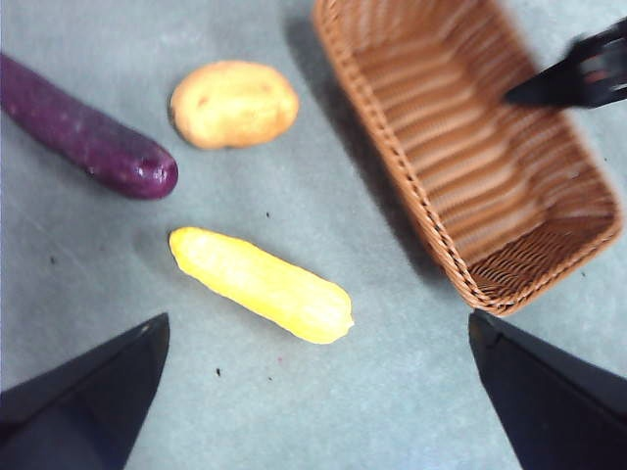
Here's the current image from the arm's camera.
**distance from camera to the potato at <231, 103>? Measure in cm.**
30.9 cm.

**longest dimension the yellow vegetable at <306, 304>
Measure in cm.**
13.3 cm.

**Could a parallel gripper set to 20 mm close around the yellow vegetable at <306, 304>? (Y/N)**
N.

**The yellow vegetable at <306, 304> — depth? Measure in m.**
0.288 m.

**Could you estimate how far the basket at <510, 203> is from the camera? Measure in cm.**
43.9 cm.

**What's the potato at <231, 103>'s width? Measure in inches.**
2.4 in.

